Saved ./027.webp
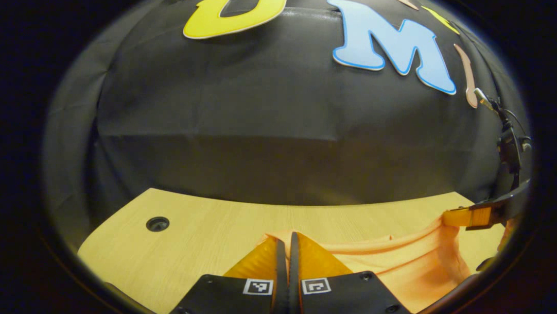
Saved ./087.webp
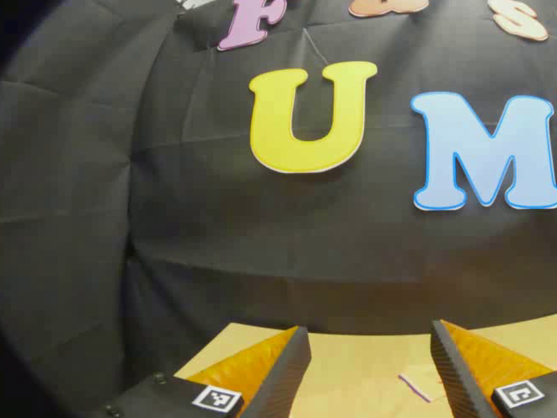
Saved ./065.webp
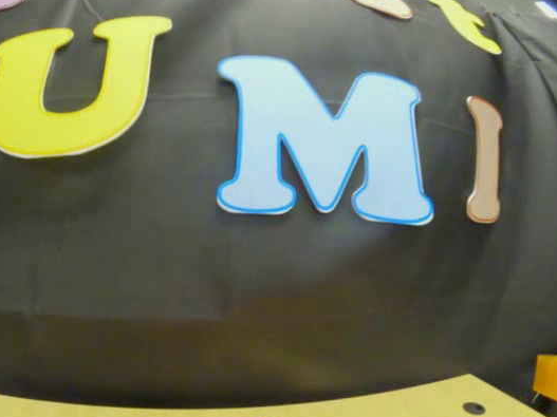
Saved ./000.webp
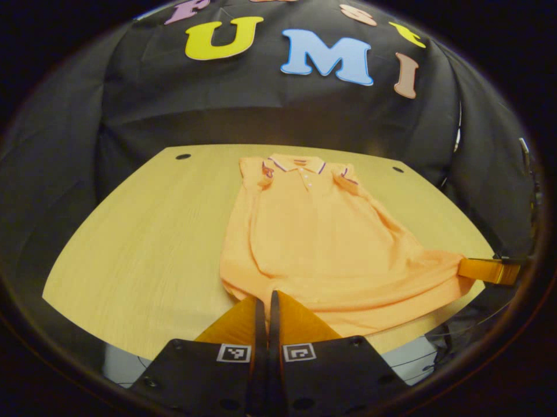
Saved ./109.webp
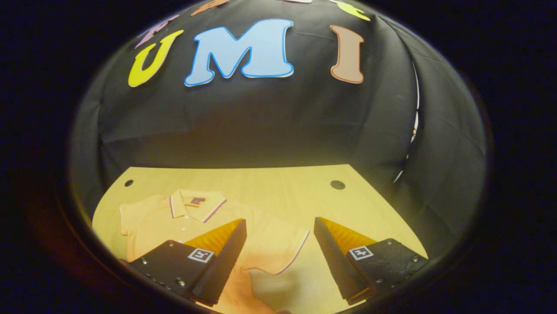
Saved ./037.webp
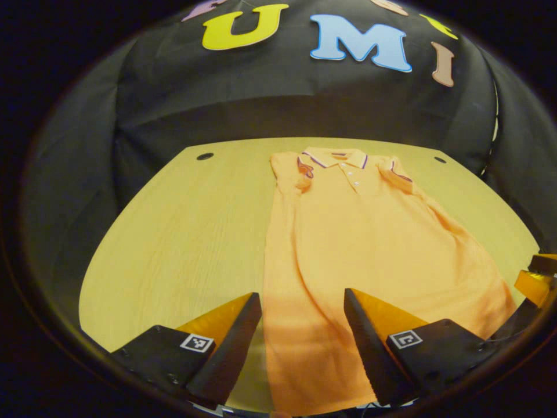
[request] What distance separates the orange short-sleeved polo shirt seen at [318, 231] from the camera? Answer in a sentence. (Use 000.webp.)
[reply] Looking through the camera, the orange short-sleeved polo shirt seen at [318, 231] is about 32.3 centimetres away.
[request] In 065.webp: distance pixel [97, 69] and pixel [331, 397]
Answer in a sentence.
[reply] The distance of pixel [97, 69] from pixel [331, 397] is about 82.6 centimetres.
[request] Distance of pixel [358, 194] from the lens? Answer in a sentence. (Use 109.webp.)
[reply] The camera is separated from pixel [358, 194] by 38.8 centimetres.
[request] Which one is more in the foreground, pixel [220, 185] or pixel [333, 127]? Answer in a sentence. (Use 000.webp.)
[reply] Checking pixel [220, 185] against pixel [333, 127], the one with less depth is pixel [220, 185].
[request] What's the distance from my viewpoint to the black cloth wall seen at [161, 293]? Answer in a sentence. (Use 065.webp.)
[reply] The camera depth at the black cloth wall seen at [161, 293] is 48.1 centimetres.
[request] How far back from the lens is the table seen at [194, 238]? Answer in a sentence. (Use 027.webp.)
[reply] The range from the camera to the table seen at [194, 238] is 23.3 centimetres.
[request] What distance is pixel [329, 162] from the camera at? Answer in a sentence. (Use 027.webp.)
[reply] Pixel [329, 162] lies at roughly 33.8 centimetres from the camera.
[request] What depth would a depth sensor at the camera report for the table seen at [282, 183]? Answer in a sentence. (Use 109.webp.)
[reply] Measured from the camera, the table seen at [282, 183] is 43.7 centimetres away.
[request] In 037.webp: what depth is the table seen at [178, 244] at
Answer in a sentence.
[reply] The camera is separated from the table seen at [178, 244] by 25.6 centimetres.
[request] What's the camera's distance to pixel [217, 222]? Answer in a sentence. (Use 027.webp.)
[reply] From the lens, pixel [217, 222] is about 29.0 centimetres away.
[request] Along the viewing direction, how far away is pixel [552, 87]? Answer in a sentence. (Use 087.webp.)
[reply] Pixel [552, 87] lies at roughly 39.2 centimetres from the camera.
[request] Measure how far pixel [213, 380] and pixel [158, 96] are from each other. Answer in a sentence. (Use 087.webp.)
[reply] Measured in 3D, the distance from pixel [213, 380] to pixel [158, 96] is 111.9 centimetres.
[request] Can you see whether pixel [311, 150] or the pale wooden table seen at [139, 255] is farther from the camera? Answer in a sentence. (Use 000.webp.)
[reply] Looking at pixel [311, 150] and the pale wooden table seen at [139, 255], the one further back is pixel [311, 150].
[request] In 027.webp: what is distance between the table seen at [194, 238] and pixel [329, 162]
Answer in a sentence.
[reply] The real-world distance between the table seen at [194, 238] and pixel [329, 162] is approximately 31.8 centimetres.
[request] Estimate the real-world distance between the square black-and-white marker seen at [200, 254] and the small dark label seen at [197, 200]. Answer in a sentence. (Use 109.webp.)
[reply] distance from the square black-and-white marker seen at [200, 254] to the small dark label seen at [197, 200] is roughly 32.6 centimetres
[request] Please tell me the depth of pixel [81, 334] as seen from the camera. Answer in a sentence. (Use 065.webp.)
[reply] The estimated depth of pixel [81, 334] from the camera is 42.7 centimetres.
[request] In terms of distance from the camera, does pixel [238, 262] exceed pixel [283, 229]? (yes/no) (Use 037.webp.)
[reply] no
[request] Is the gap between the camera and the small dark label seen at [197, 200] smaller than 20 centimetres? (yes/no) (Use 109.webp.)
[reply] no
